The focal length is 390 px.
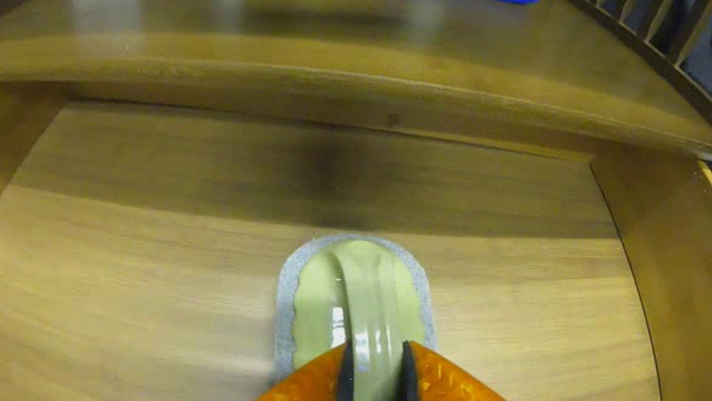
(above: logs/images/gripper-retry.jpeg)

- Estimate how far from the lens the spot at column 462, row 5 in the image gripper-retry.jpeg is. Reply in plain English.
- The spot at column 462, row 5 in the image gripper-retry.jpeg sits about 0.234m away.
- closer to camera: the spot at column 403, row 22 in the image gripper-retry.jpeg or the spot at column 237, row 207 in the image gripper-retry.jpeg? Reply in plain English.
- The spot at column 403, row 22 in the image gripper-retry.jpeg sits closer.
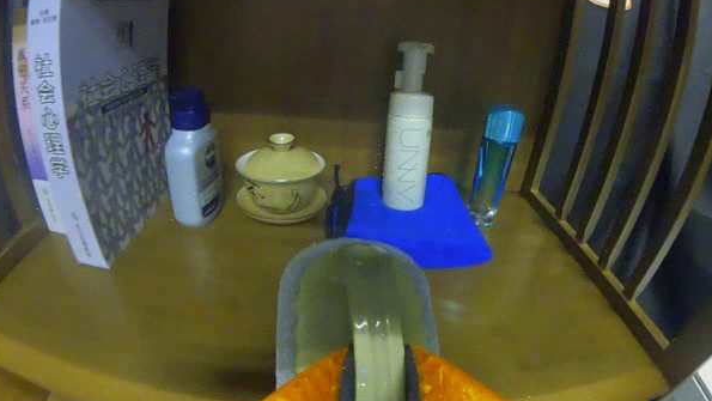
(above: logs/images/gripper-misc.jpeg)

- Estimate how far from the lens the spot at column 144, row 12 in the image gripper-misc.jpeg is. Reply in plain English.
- Roughly 0.262m from the viewpoint.
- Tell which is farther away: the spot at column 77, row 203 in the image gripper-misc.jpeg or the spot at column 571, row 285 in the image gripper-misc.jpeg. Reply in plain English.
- The spot at column 571, row 285 in the image gripper-misc.jpeg sits farther back.
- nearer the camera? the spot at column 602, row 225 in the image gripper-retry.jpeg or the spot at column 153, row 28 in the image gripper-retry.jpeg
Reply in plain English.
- Pretty sure it's the spot at column 153, row 28 in the image gripper-retry.jpeg.
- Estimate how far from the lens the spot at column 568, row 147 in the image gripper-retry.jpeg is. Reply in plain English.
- It's 0.303m away.
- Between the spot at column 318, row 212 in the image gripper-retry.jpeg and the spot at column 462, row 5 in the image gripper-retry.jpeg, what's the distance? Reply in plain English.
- 0.191m
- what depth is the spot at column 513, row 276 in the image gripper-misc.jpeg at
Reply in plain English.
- Estimated at 0.310m.
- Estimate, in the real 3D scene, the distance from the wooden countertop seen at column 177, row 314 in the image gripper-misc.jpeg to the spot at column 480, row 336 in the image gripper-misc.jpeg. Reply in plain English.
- I'd say 0.210m.
